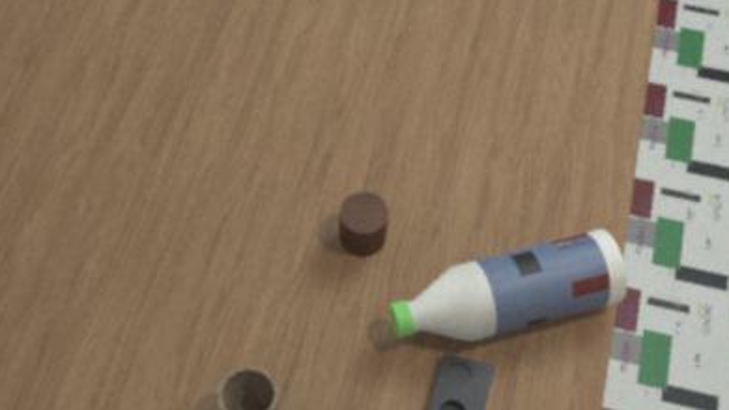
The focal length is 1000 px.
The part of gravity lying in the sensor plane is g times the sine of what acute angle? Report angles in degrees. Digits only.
32
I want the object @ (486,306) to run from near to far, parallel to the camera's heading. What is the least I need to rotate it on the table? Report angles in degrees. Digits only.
71
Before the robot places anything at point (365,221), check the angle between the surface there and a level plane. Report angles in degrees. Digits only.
1
